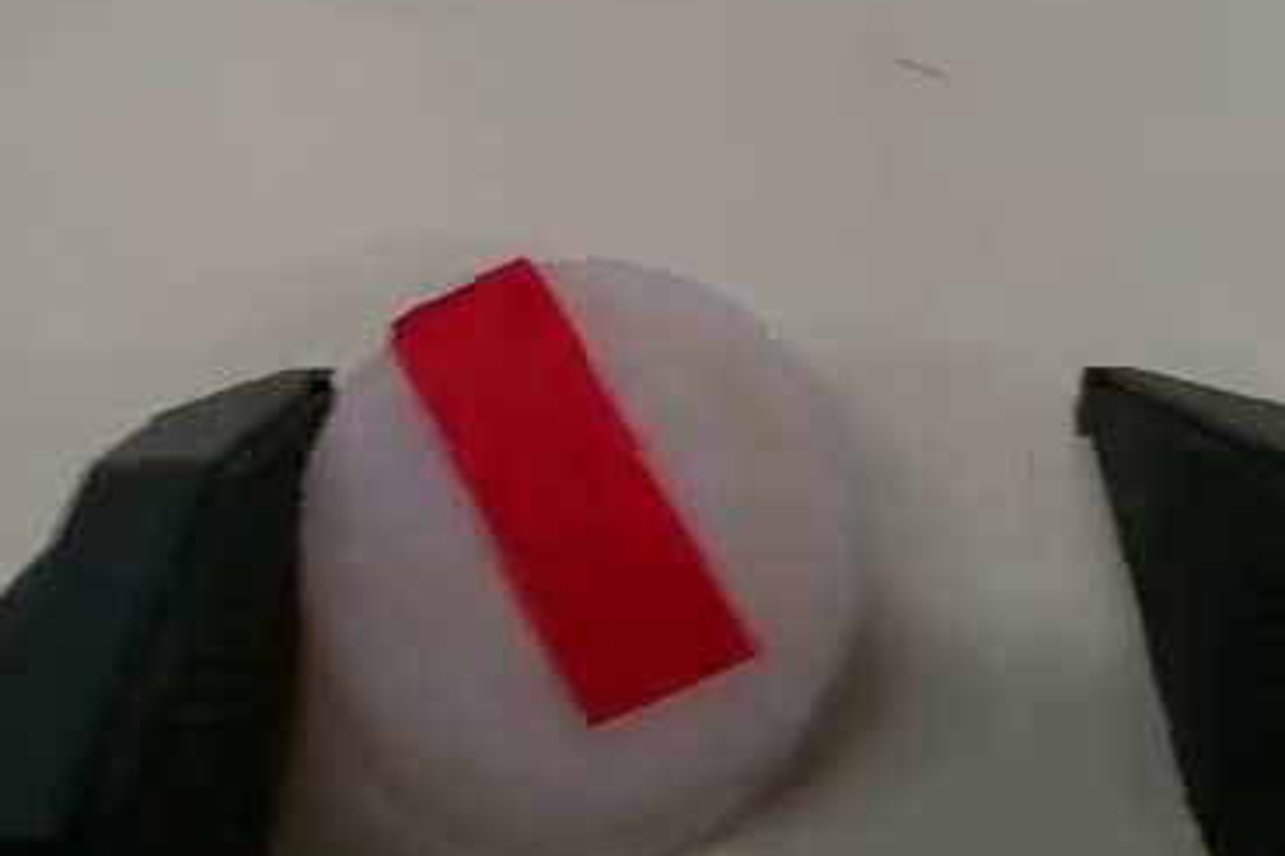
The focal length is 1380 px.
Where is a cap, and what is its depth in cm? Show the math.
Location: (577, 553)
Edge pixels: (302, 564), (860, 564)
Apparent size = 860 - 302 = 558 px
True size ≈ 3.5 cm
Depth = focal length · true size / apparent size = 1380 · 3.5 / 558 = 8.7 cm
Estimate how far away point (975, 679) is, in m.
0.095
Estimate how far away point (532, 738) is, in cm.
8.1
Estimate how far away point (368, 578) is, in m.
0.086
